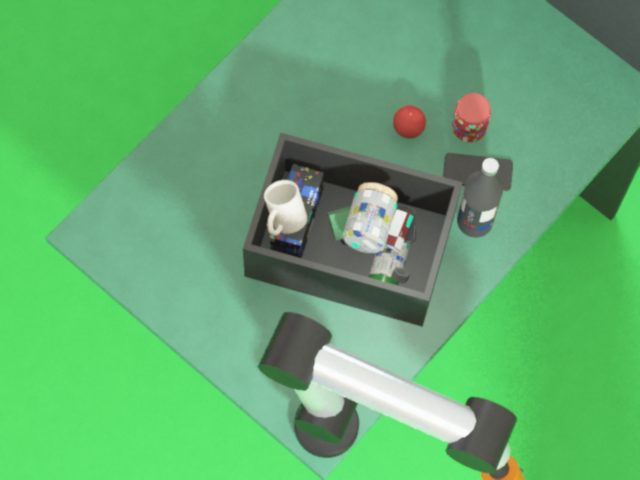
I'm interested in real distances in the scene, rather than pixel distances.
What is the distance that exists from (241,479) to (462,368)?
606 millimetres

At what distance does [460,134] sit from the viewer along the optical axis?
12.563 ft

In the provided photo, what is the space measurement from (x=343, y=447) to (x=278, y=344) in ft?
1.504

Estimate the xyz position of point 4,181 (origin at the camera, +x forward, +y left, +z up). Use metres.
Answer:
(4.617, 0.799, 0.148)

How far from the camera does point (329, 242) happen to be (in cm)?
377.0

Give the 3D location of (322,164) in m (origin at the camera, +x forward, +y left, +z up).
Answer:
(3.729, -0.005, 0.154)

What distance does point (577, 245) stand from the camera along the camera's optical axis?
4.587 meters

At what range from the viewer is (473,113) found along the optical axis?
3770mm

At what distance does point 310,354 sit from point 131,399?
51.73 inches

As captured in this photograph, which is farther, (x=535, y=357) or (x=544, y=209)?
(x=535, y=357)

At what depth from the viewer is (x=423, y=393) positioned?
3.267 m

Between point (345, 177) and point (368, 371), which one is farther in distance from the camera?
point (345, 177)

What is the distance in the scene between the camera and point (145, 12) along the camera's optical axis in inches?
188.53

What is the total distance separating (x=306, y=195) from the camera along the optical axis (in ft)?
12.149

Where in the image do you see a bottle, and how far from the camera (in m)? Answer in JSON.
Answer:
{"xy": [480, 200], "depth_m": 3.600}

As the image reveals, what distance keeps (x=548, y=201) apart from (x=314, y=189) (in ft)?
1.644

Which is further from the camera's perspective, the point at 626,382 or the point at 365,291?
the point at 626,382

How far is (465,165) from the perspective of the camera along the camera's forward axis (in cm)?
382.9
